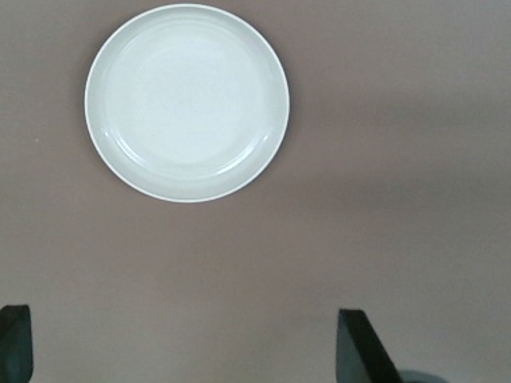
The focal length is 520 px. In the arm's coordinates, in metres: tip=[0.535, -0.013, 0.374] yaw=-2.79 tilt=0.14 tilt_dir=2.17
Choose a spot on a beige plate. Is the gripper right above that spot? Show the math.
Beige plate: at (185, 101)
Spot straight below the gripper: (195, 99)
Offset right in the image ≈ -0.011 m
Offset up in the image ≈ -0.003 m
Image right, in the arm's axes = (cos(yaw), sin(yaw)) = (cos(-2.79), sin(-2.79)) = (-0.939, -0.344)
Image up, in the arm's axes = (-sin(yaw), cos(yaw)) = (0.344, -0.939)
Move = offset right * image right + offset up * image up = -0.011 * (-0.939, -0.344) + (-0.003) * (0.344, -0.939) = (0.009, 0.007) m
New position = tip + move = (0.535, -0.013) + (0.009, 0.007) = (0.544, -0.006) m
Distance to move = sqrt(0.009^2 + 0.007^2) = 0.011 m
Lined up (within 0.02 m)? 0.011 < 0.02, so yes
